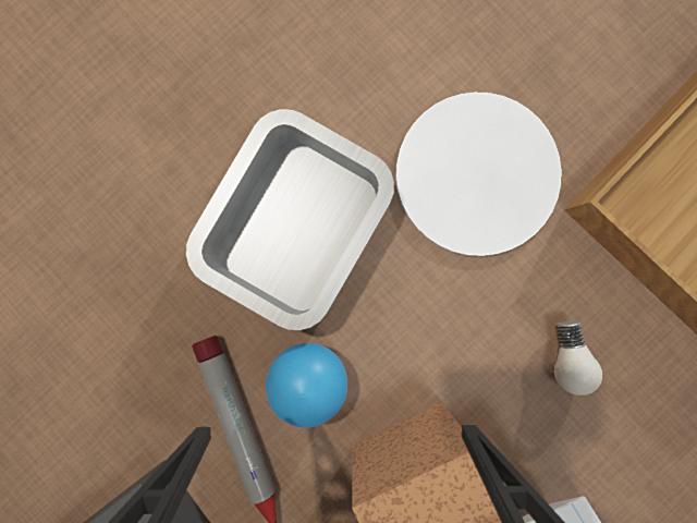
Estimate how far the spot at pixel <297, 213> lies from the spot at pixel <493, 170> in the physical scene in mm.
107

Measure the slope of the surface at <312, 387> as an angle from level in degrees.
16

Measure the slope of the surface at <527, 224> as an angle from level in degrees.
0

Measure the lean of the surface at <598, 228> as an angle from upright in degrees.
0

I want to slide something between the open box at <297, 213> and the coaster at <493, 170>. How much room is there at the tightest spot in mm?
6

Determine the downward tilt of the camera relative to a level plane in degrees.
88

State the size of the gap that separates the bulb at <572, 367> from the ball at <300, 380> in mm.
107

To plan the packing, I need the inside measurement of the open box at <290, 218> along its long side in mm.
77

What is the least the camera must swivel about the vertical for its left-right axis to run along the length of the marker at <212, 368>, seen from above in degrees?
69

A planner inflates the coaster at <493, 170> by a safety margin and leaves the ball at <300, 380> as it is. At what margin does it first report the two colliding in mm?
78

